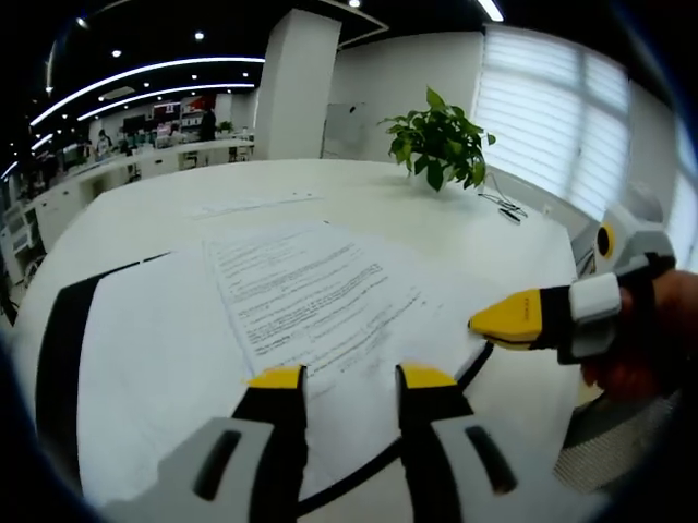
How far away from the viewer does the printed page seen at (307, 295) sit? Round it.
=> approx. 0.21 meters
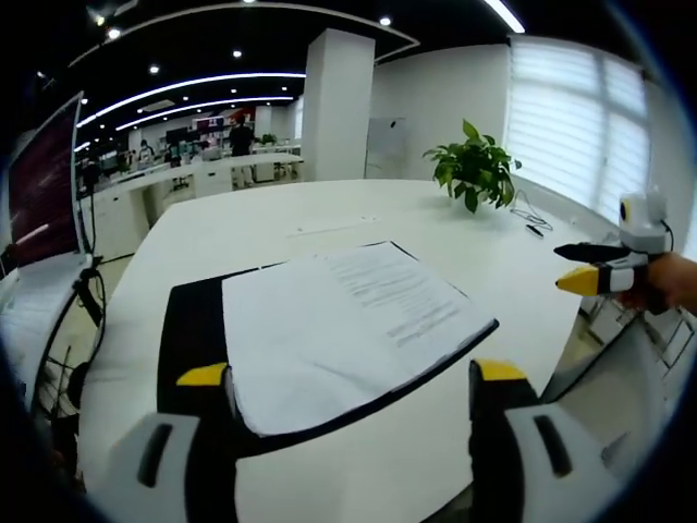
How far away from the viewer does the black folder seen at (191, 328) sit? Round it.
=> approx. 0.26 meters
